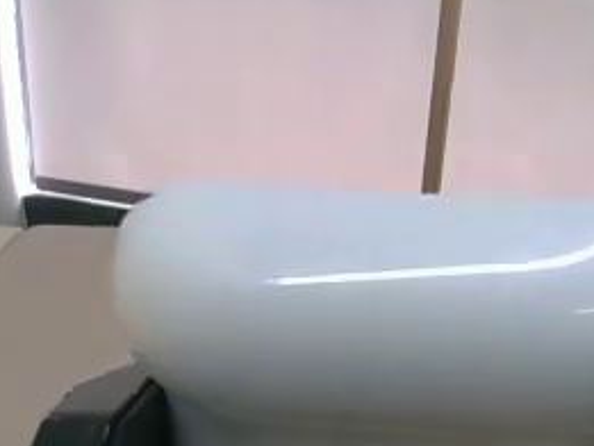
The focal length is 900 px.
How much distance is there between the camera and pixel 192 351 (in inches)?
3.19

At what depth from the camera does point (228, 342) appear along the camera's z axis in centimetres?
8.0

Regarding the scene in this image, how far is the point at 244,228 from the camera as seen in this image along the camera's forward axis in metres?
0.084

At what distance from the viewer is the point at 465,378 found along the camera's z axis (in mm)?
78

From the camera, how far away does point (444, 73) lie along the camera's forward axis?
0.957 metres

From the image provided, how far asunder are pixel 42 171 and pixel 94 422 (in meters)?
1.094

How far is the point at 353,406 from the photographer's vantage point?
8.1 cm

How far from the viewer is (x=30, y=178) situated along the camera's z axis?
1128mm

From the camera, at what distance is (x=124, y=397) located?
0.087 m

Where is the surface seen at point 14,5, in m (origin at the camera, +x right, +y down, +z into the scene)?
(-0.318, -0.242, 1.052)

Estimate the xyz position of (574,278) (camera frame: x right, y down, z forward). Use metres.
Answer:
(0.024, 0.005, 0.077)

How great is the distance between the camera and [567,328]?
76 millimetres

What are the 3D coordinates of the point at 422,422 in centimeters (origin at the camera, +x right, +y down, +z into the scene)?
(1.2, 1.9, 8.2)
